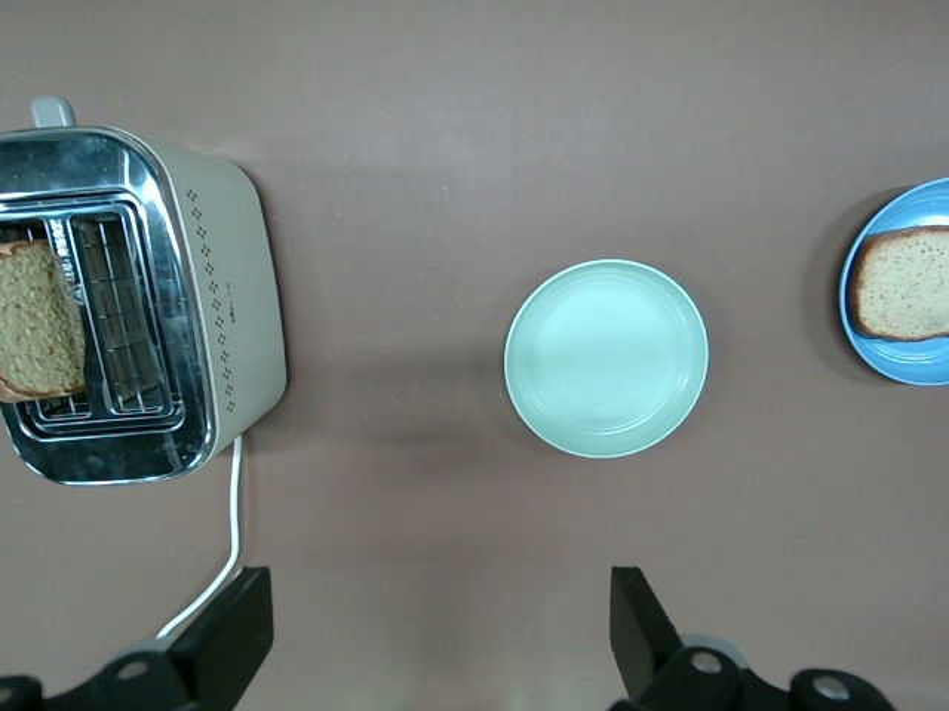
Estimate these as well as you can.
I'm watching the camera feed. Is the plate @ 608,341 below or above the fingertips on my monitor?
The plate @ 608,341 appears above the fingertips in the camera image.
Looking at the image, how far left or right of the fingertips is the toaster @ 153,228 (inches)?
Just about 8.1 inches left.
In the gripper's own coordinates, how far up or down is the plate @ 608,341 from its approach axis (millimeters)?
It's 47 millimeters up.
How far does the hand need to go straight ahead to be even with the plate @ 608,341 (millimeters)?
Approx. 415 millimeters.
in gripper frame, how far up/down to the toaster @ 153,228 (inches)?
The gripper should go 5.2 inches up.
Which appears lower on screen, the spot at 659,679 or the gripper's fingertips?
The spot at 659,679 is lower in the camera image.
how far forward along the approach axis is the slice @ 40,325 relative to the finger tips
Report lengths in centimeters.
Close to 23.1 centimeters.
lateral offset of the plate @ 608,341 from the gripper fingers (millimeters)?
Estimate: 138 millimeters right.
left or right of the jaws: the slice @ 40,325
Should be left.
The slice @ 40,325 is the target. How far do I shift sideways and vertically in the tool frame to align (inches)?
Shift 11.4 inches left and 2.7 inches up.
